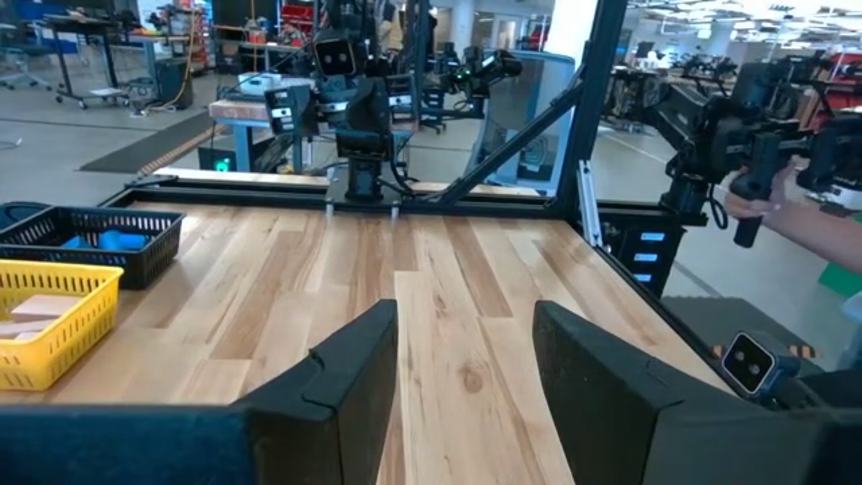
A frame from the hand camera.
**Question:** Tell me whether the yellow bin at pixel (37, 359) sits left of the fingers. Yes or no?
**Answer:** yes

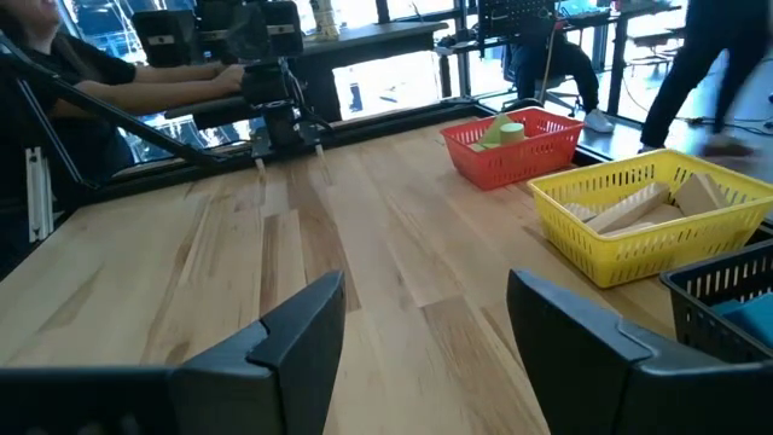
**Question:** Tell me whether the yellow bin at pixel (619, 259) sits left of the fingers. Yes or no?
**Answer:** no

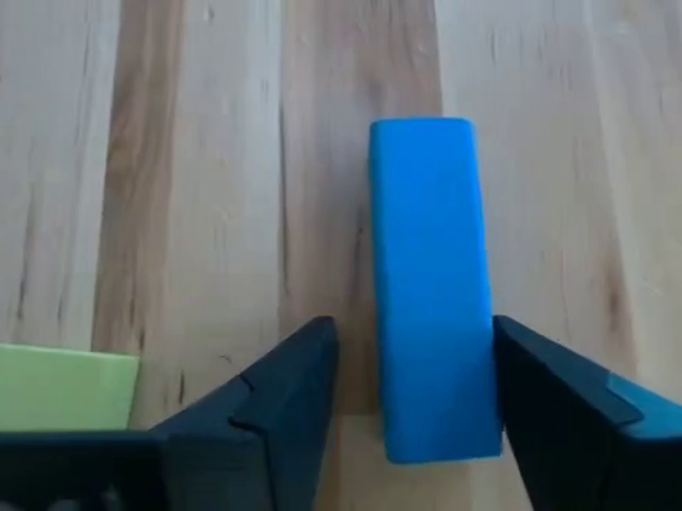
**Question:** Tell me whether the green block at pixel (37, 389) sits left of the fingers. Yes or no?
**Answer:** yes

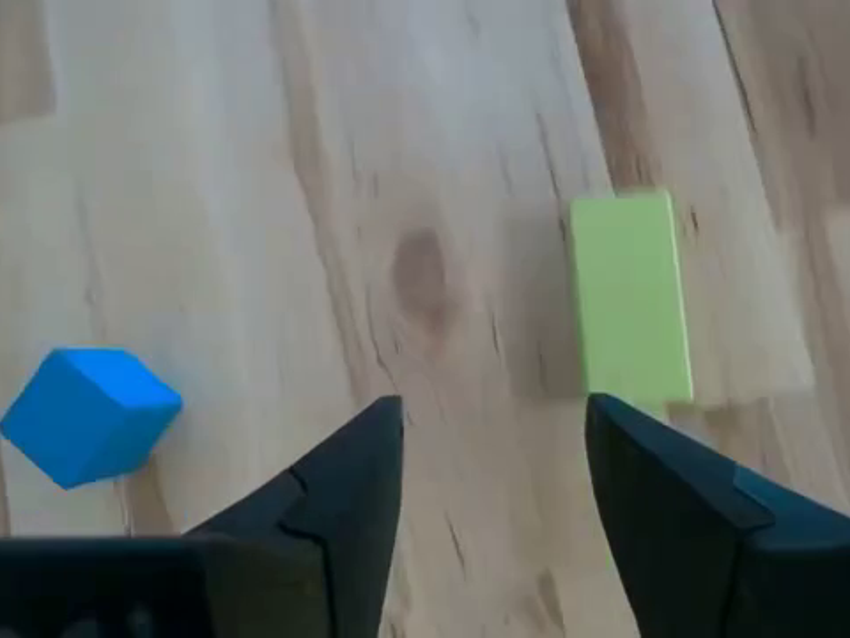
**Question:** Tell me whether the small light green block at pixel (625, 259) sits left of the fingers. Yes or no?
**Answer:** no

